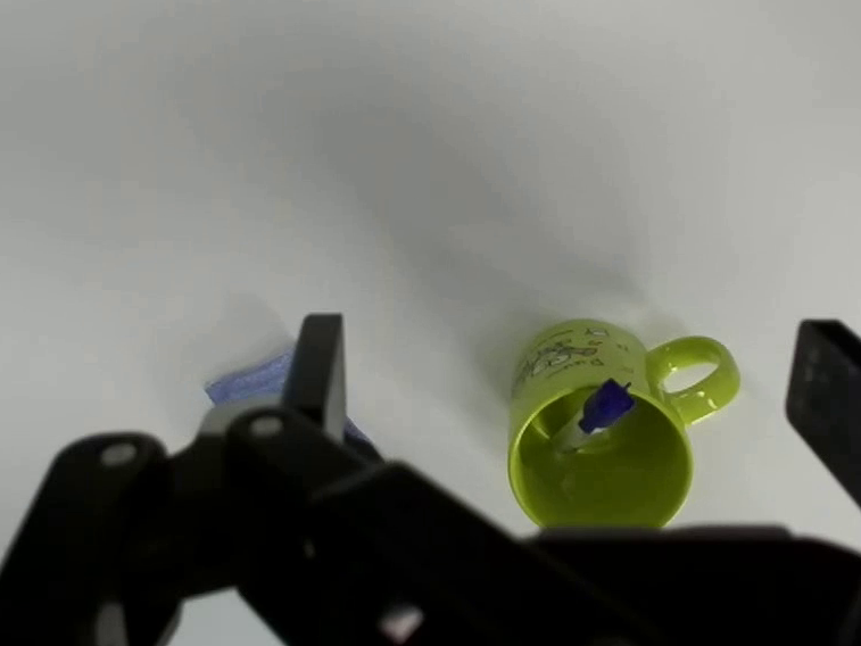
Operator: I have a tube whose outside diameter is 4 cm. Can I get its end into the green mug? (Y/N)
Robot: Y
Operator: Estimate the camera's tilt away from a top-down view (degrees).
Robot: 20
